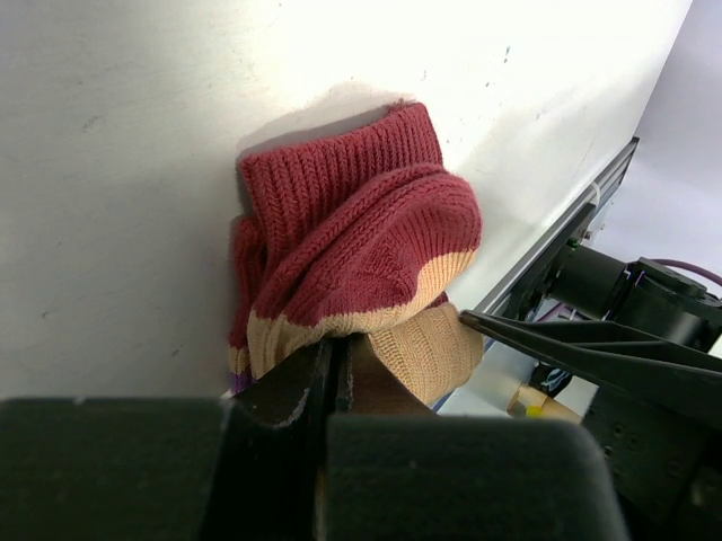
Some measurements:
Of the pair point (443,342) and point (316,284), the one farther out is point (443,342).
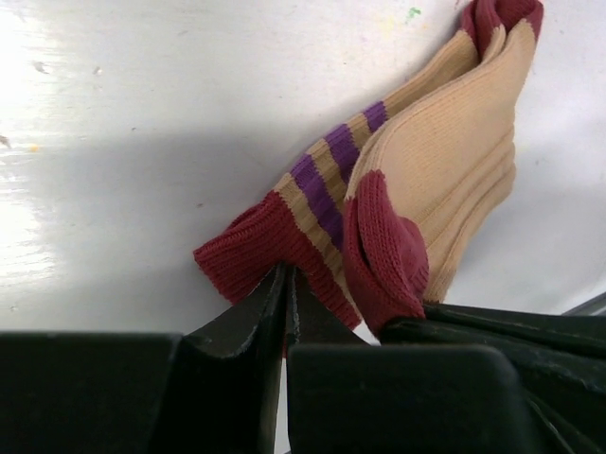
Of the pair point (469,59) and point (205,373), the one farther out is point (469,59).
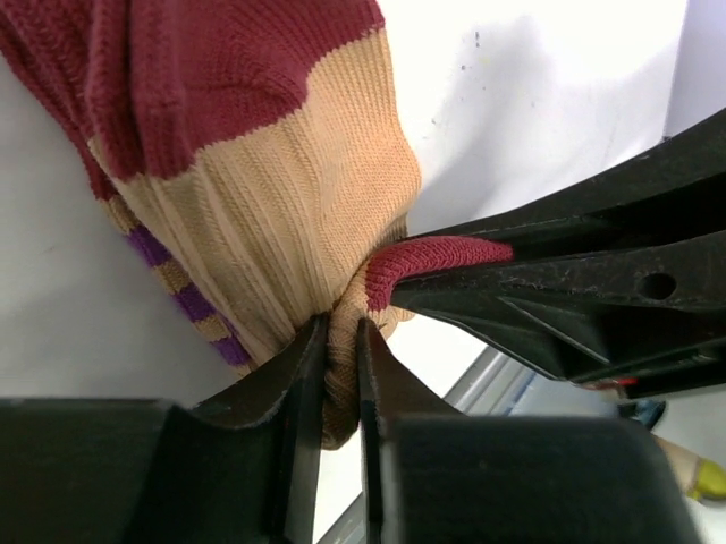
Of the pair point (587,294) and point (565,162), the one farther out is point (565,162).
